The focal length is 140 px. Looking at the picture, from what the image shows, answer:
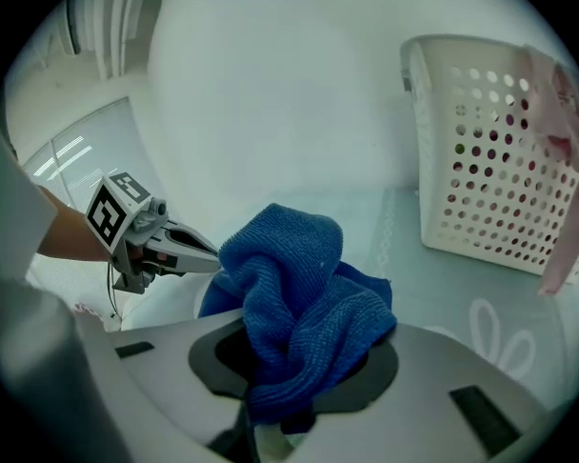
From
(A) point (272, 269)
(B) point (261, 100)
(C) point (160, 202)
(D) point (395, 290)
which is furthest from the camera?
(B) point (261, 100)

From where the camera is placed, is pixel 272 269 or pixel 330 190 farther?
pixel 330 190

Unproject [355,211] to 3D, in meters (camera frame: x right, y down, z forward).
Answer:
(0.134, -0.042, 0.274)

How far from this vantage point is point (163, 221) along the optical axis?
184 mm

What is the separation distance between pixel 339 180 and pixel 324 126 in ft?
0.544

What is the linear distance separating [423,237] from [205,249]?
31.5cm

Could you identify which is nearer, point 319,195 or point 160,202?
point 160,202

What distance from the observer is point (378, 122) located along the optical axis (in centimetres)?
25.3

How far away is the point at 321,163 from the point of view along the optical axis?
0.418 meters

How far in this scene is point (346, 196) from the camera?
1.129 feet

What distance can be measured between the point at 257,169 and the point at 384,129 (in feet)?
1.584

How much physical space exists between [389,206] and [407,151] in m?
0.153

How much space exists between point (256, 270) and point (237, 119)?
668 mm

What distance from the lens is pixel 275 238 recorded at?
2.83 inches

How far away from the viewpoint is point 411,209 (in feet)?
0.716

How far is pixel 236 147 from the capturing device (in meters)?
0.576

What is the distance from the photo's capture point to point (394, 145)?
0.260 meters

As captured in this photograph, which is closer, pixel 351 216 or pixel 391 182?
pixel 351 216

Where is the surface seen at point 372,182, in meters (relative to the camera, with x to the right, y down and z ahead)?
(0.229, -0.135, 0.350)

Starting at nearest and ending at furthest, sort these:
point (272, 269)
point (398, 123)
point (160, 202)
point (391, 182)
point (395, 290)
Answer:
point (272, 269)
point (395, 290)
point (160, 202)
point (398, 123)
point (391, 182)

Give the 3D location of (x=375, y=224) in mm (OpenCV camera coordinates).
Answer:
(146, -12, 221)

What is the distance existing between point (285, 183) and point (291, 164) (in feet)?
0.279

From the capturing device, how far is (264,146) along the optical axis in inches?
19.59
